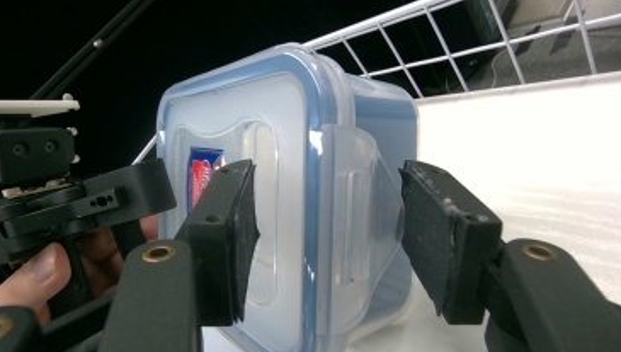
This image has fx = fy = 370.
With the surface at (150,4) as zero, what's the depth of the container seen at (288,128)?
-99.2 centimeters
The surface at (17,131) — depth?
19.5 centimeters
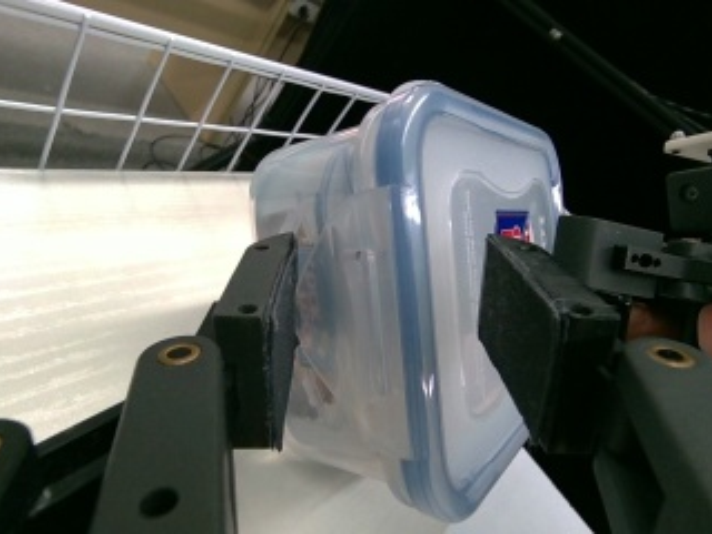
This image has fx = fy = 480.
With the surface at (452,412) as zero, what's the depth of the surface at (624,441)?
-4.8 centimeters
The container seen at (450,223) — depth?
10.4 centimeters
